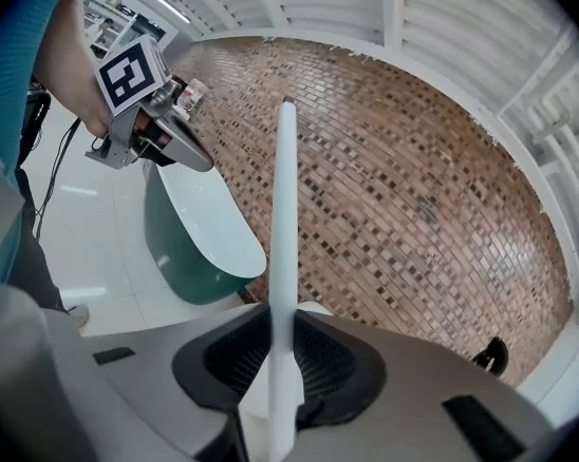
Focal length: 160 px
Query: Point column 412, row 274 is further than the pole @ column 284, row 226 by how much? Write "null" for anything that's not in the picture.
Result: Roughly 790 millimeters.
